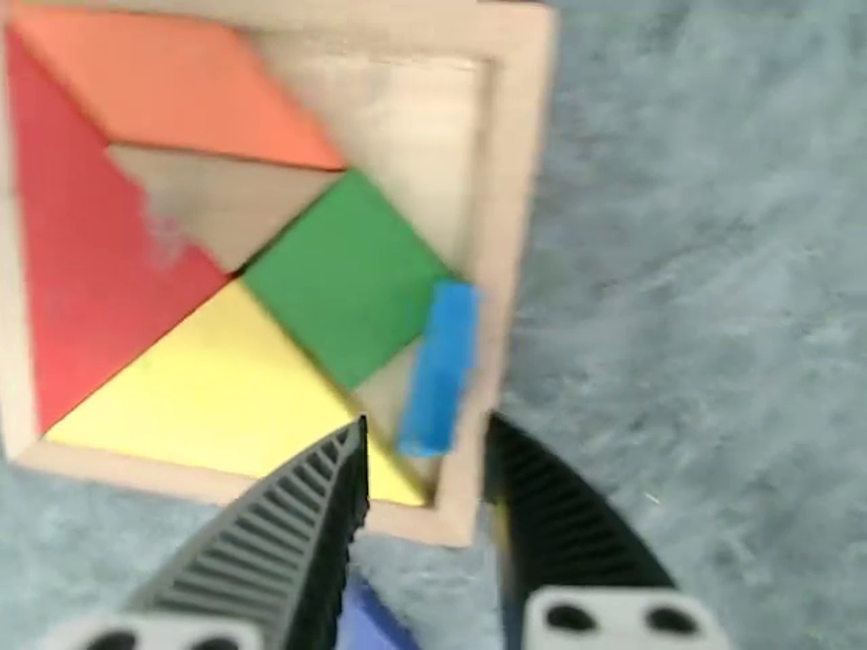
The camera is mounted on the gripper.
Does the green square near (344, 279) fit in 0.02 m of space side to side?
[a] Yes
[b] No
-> b
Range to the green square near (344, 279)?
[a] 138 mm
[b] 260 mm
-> a
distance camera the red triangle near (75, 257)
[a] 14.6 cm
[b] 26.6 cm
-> a
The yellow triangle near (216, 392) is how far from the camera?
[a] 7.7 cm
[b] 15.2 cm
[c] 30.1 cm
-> b
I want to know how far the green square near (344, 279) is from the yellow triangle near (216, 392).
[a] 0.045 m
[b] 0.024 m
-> a
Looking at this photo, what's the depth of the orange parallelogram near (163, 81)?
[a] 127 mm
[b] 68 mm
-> a
